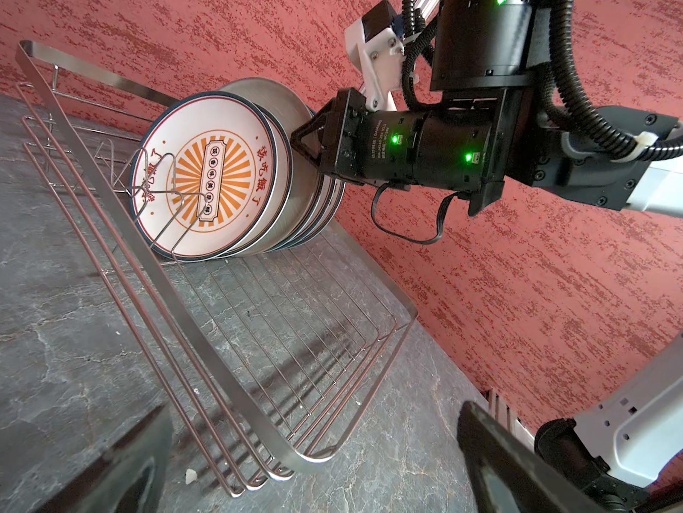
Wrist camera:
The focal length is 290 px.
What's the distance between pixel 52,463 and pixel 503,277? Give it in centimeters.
That's roughly 77.5 cm.
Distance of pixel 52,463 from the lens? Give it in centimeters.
I'd estimate 15.2 cm.
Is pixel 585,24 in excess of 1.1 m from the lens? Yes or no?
no
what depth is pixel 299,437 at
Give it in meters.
I'd say 0.280 m.
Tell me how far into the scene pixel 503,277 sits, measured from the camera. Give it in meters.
Close to 0.704 m.
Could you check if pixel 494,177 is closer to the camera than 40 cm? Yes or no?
yes
